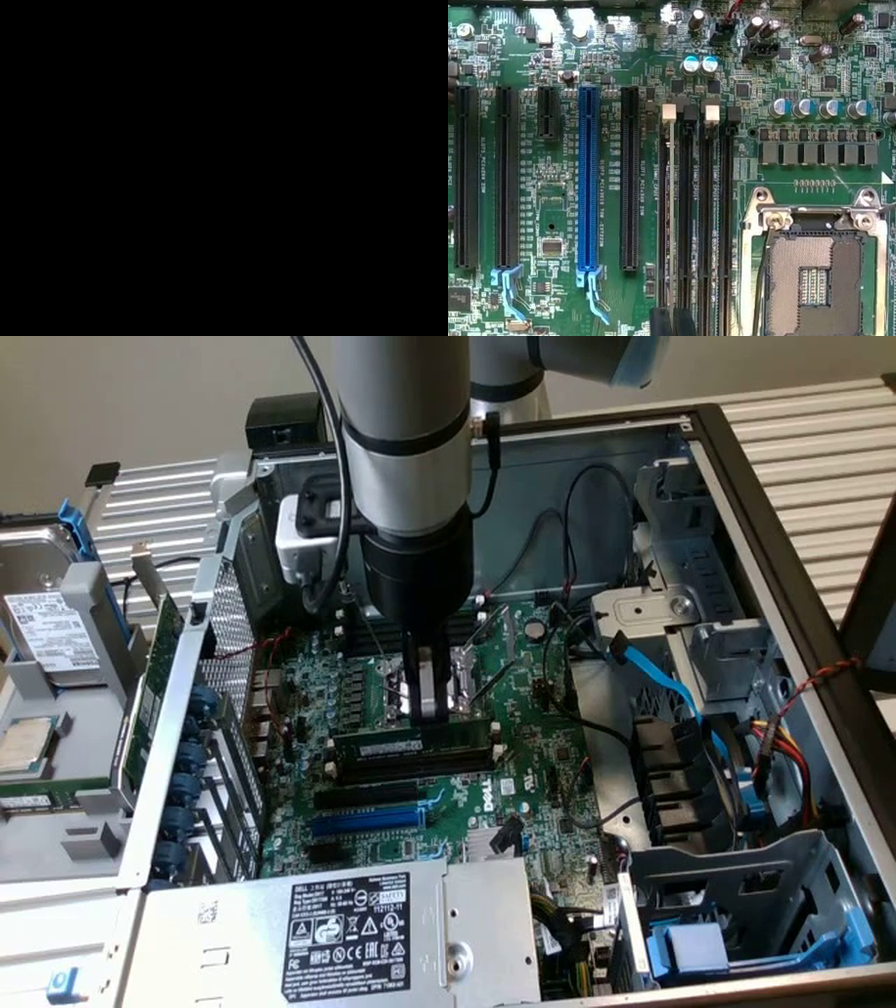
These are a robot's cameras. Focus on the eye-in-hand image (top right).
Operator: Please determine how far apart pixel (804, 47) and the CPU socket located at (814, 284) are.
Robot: 0.123 metres or so.
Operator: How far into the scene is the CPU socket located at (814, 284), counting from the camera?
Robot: Roughly 0.204 metres from the viewpoint.
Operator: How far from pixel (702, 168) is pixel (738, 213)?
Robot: About 0.030 metres.
